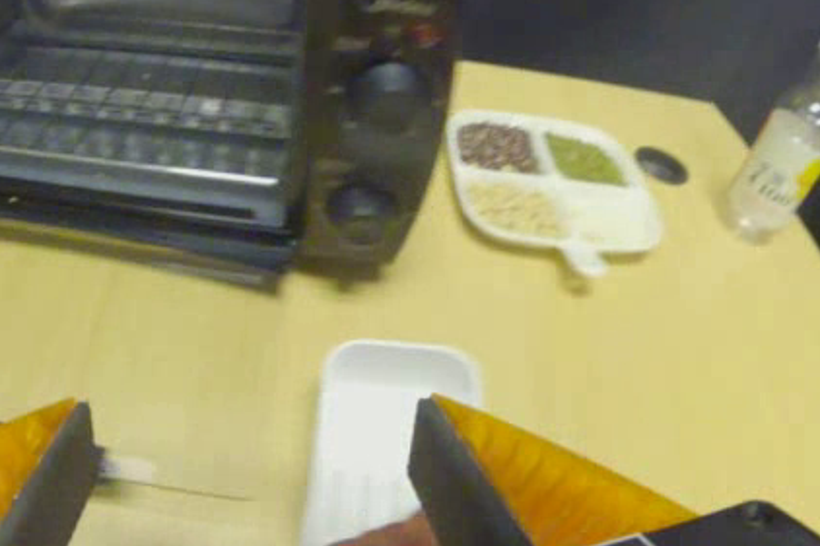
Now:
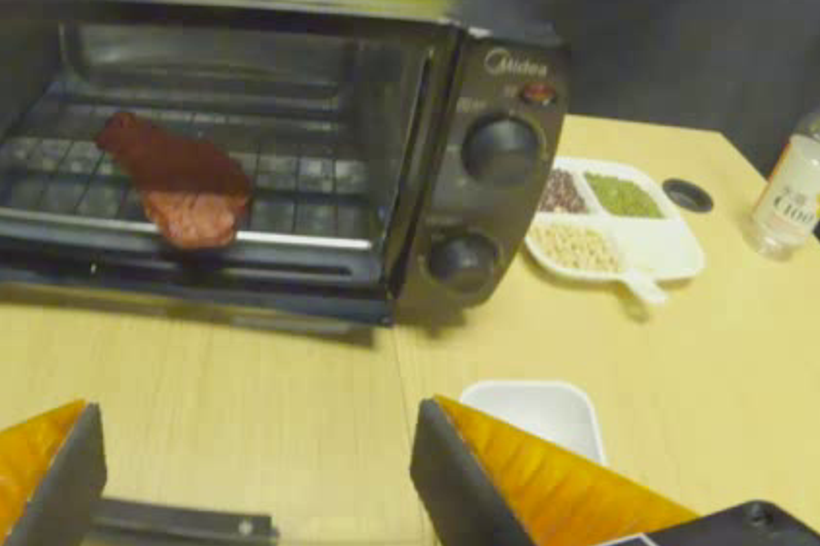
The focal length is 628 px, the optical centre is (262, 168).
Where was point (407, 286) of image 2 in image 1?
[308, 233]
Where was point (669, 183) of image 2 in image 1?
[642, 151]
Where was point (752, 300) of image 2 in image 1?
[712, 279]
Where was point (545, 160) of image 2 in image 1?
[440, 107]
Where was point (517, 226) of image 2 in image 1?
[416, 176]
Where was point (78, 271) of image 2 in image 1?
[1, 202]
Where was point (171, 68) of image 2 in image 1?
[127, 14]
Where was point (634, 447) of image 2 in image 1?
[539, 426]
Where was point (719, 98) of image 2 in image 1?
[717, 68]
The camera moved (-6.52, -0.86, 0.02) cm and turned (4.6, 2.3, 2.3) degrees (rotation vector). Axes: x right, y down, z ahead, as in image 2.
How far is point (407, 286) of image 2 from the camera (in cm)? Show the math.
Match in image 1: (308, 233)
Lens distortion: too large to triangulate
Depth by eye ~ 32.5 cm
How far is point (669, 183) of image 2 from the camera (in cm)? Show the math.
Match in image 1: (642, 151)
Lens distortion: too large to triangulate
Depth by eye ~ 50.4 cm
